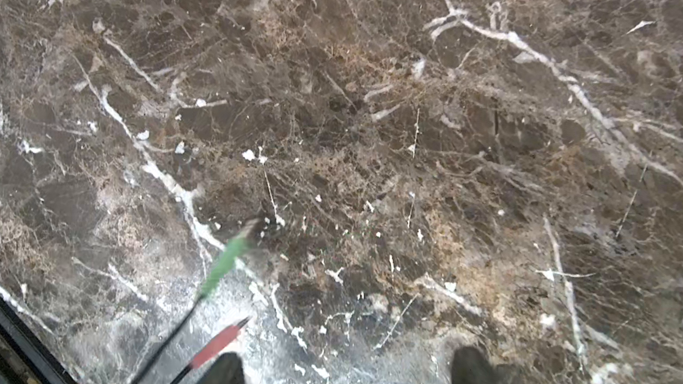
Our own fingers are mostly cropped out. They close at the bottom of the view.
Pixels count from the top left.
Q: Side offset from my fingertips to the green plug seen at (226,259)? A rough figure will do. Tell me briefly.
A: 92 millimetres to the left, roughly.
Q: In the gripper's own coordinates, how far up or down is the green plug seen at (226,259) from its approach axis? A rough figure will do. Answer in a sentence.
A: Move the gripper 104 millimetres down.
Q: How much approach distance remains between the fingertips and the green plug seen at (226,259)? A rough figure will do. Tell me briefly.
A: Something like 160 millimetres.
